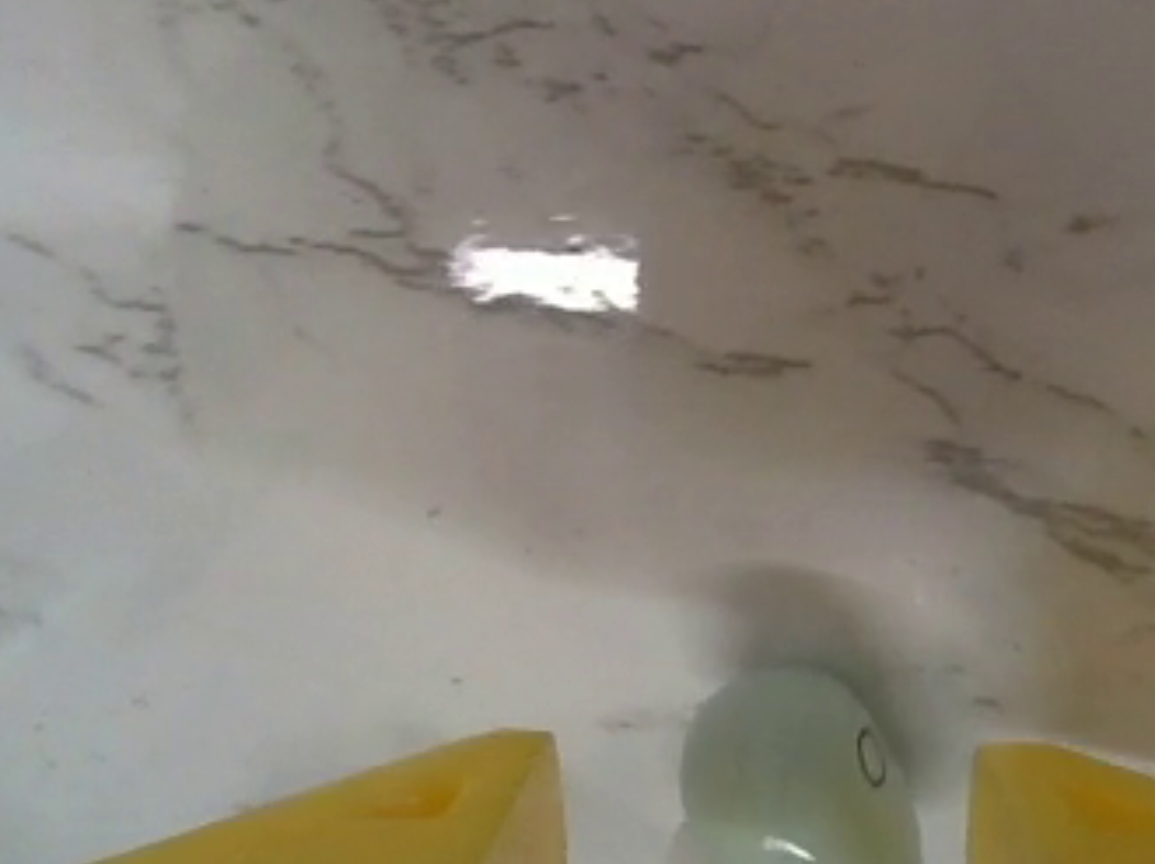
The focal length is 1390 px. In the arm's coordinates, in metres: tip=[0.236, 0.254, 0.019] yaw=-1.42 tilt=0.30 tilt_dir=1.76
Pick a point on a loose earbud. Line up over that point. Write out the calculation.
Loose earbud: pixel (803, 813)
Where the gripper would land: (780, 760)
Gap right in the picture ≈ 0.003 m
Gap up in the picture ≈ -0.003 m
Picture right, in the arm's axes = (cos(yaw), sin(yaw)) = (cos(-1.42), sin(-1.42)) = (0.150, -0.989)
Picture up, in the arm's axes = (-sin(yaw), cos(yaw)) = (0.989, 0.150)
Move = gap right × picture right + gap up × picture up = 0.003 × (0.150, -0.989) + (-0.003) × (0.989, 0.150) = (-0.003, -0.003) m
Target = tip + move = (0.236, 0.254) + (-0.003, -0.003) = (0.233, 0.251) m
Distance to move = √((-0.003)² + (-0.003)²) = 0.004 m
Already lined up (within 0.02 m)? 0.004 < 0.02, so yes
